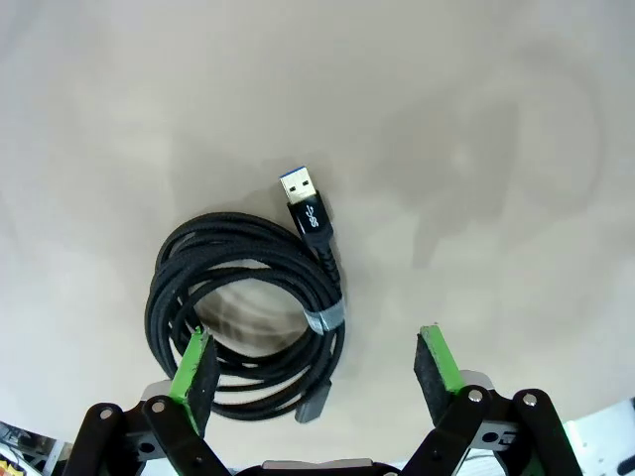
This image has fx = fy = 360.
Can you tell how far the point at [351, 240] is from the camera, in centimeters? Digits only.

16.7

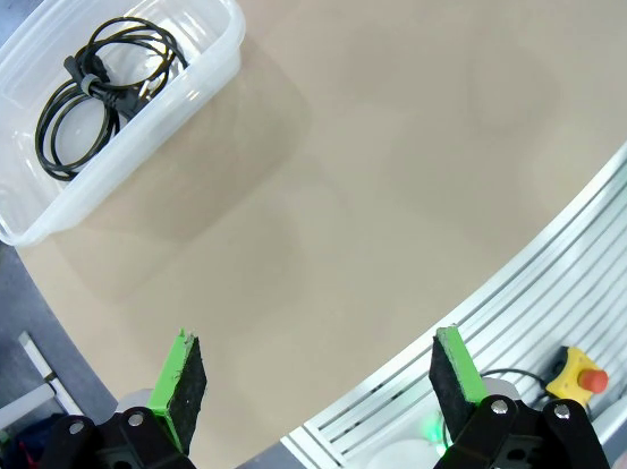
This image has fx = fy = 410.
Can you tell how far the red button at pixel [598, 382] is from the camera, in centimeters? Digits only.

47.9

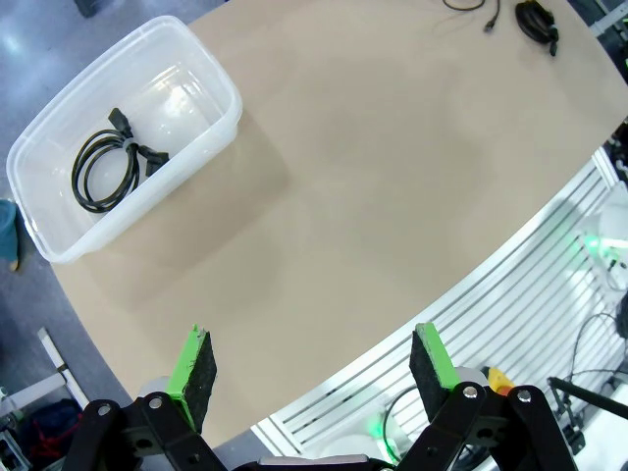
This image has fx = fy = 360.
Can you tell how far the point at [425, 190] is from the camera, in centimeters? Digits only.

50.5

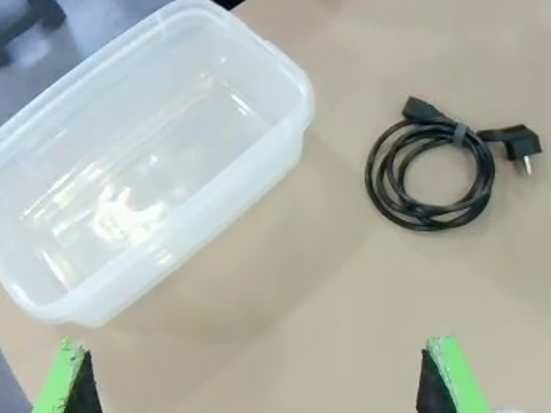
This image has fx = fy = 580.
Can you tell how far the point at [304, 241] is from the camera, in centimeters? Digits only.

57.8

